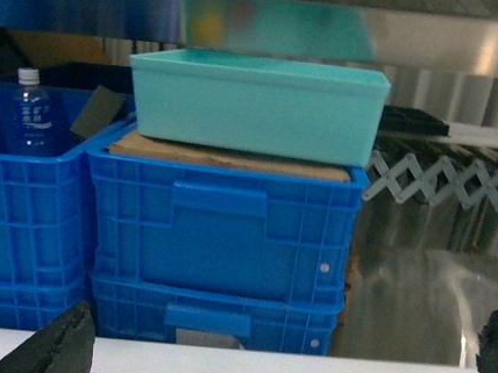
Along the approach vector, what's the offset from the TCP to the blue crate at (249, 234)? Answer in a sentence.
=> Counting only the direction the gripper points, the blue crate at (249, 234) is ahead of the jaw tips by 0.38 meters.
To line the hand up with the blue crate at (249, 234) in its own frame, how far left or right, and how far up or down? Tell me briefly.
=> It's 0.01 meters to the left and 0.22 meters down.
